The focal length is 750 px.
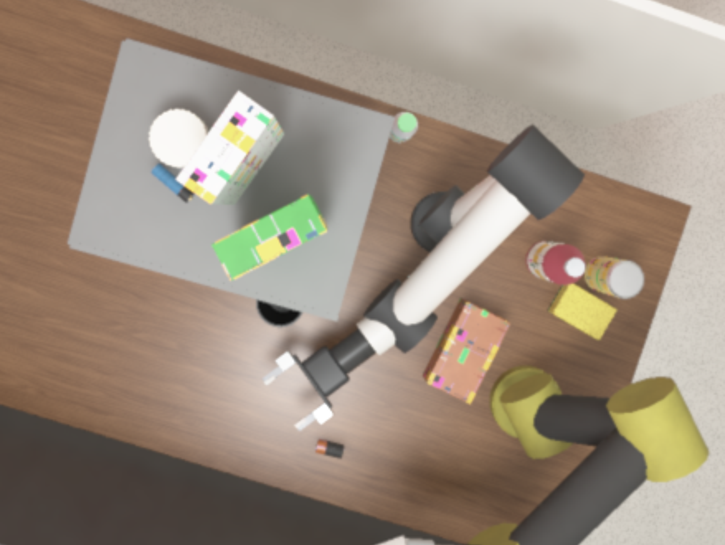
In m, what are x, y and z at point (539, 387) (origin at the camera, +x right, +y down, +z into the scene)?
(0.302, 0.196, 1.290)

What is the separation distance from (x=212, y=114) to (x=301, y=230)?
236 mm

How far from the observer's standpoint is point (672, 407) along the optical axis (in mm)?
1025

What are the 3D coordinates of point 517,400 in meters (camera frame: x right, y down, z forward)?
(0.263, 0.217, 1.281)

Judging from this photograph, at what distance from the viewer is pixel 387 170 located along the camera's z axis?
4.534ft

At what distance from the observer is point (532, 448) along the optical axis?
129.8cm

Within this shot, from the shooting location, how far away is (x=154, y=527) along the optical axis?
120.5 cm

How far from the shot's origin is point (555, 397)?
125.9cm

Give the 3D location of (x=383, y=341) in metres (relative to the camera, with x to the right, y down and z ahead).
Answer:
(0.037, 0.117, 1.288)

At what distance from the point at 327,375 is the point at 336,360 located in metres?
0.029

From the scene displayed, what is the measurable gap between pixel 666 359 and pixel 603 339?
36.22 inches

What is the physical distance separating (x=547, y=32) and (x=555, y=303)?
1.714ft

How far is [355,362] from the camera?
1.294m

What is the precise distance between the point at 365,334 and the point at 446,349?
162 millimetres

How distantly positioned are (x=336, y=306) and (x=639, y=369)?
1.647 meters

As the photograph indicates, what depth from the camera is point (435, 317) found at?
1.302 metres

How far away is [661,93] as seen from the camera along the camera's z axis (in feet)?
5.224

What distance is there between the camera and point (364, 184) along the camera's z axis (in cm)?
82.4
